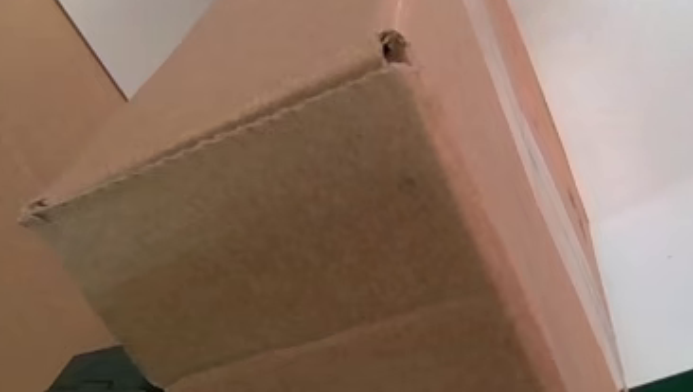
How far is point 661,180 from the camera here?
1.212 feet

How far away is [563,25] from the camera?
333 mm

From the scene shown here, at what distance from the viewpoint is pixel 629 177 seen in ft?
1.214

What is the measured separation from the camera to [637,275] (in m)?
0.401

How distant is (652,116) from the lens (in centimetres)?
35.2

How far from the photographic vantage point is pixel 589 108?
352mm

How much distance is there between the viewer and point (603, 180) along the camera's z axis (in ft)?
1.220

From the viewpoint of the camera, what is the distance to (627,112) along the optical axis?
0.352 m
